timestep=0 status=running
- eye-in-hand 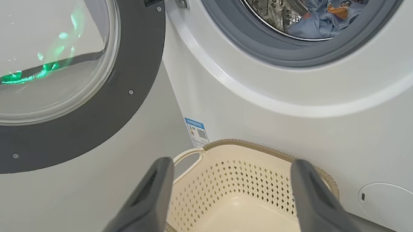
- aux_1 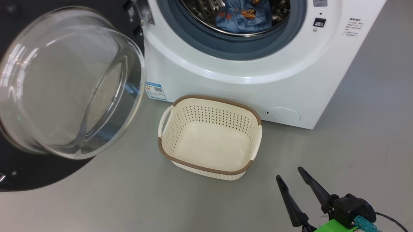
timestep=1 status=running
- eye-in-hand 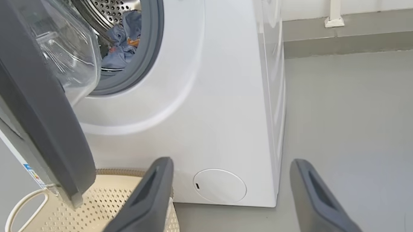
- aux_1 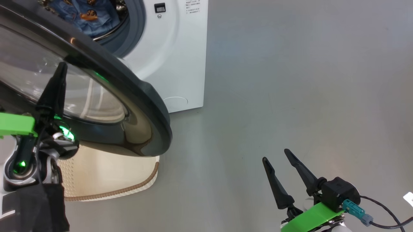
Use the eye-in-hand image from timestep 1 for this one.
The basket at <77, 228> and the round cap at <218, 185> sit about 32.4 centimetres from each other.
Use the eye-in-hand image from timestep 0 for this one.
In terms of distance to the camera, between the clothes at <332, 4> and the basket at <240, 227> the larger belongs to the basket.
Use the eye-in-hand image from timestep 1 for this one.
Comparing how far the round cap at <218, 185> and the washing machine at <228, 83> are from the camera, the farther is the round cap.
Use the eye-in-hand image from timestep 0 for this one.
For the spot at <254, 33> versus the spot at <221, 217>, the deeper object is the spot at <221, 217>.
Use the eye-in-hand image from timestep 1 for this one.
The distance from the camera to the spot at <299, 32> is 112.9 centimetres.
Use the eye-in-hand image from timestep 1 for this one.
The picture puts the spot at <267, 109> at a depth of 45.9 centimetres.
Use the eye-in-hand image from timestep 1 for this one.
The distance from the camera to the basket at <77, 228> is 64.0 centimetres.
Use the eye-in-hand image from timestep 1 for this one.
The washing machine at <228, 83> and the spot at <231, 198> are 26.2 centimetres apart.
